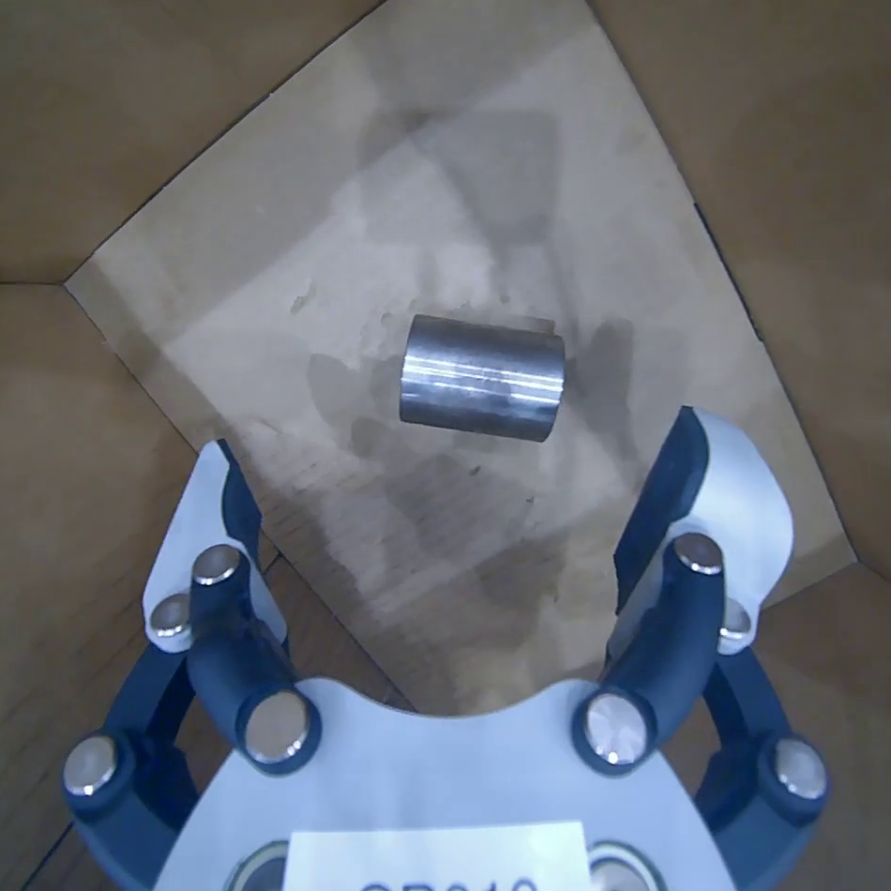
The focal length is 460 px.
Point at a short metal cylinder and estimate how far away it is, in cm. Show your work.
Location: (481, 379)
Opposite edges: (403, 365), (564, 389)
Size in the image = sqrt((564 - 403)**2 + (389 - 365)**2) = 163 px
True size ~ 4.7 cm
Depth = focal length * true size / size in the image = 460 * 4.7 / 163 = 13.3 cm
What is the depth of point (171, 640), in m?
0.075
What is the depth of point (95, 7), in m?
0.086
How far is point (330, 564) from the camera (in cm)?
20.1
